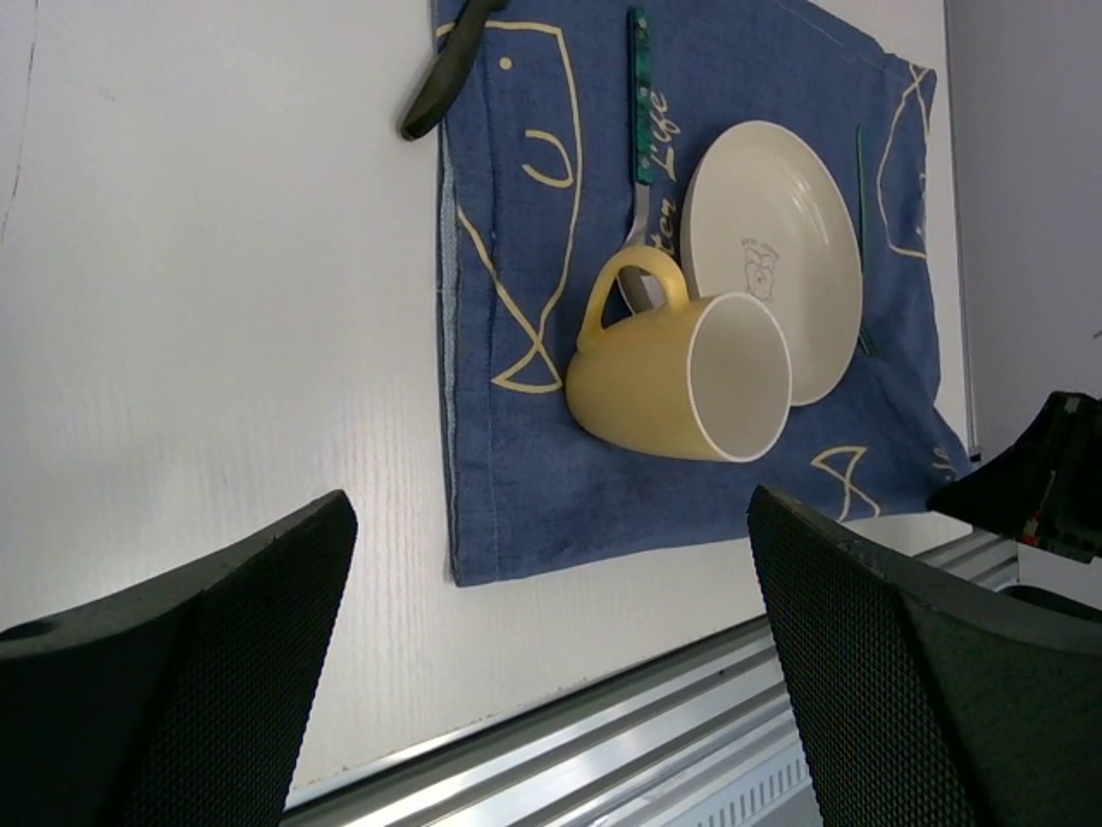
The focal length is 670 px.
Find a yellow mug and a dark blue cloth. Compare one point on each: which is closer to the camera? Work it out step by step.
Yellow mug: pixel (686, 379), depth ≈ 30.2 cm
Dark blue cloth: pixel (544, 498), depth ≈ 36.0 cm
Compare the depths: 30.2 < 36.0
Closer: yellow mug
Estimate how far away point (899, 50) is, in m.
0.643
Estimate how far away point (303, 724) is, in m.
0.119
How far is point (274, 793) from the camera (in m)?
0.107
